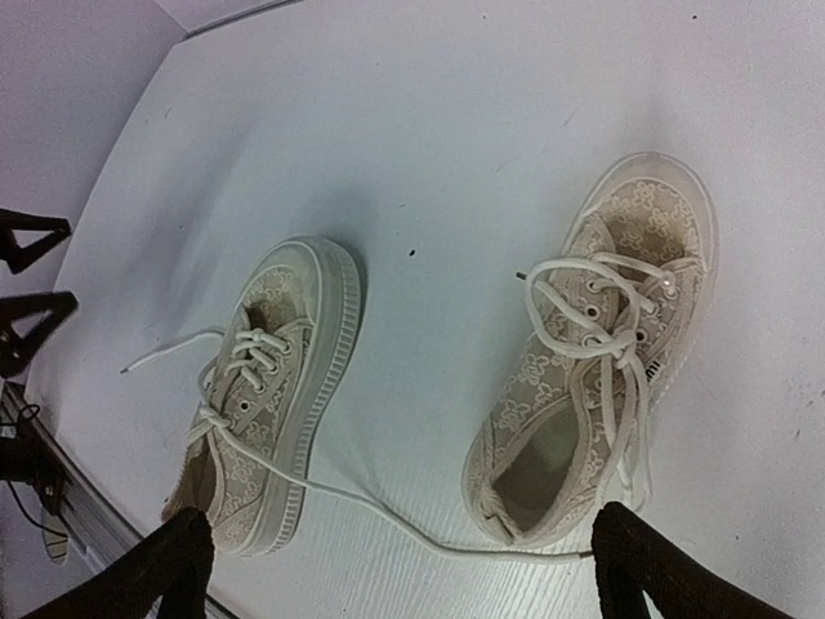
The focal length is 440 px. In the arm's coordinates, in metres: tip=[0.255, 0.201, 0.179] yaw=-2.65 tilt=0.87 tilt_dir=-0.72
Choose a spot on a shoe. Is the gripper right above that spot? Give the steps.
Shoe: pixel (616, 308)
Where the gripper would land: (496, 495)
Gap right in the picture ≈ 0.063 m
Gap up in the picture ≈ 0.088 m
Picture right, in the arm's axes = (cos(yaw), sin(yaw)) = (cos(-2.65), sin(-2.65)) = (-0.882, -0.472)
Picture up, in the arm's axes = (-sin(yaw), cos(yaw)) = (0.472, -0.882)
Move = gap right × picture right + gap up × picture up = 0.063 × (-0.882, -0.472) + 0.088 × (0.472, -0.882) = (-0.014, -0.107) m
New position = tip + move = (0.255, 0.201) + (-0.014, -0.107) = (0.241, 0.094) m
Distance to move = √((-0.014)² + (-0.107)²) = 0.108 m
Lined up (within 0.02 m)? 0.108 ≥ 0.02, so no
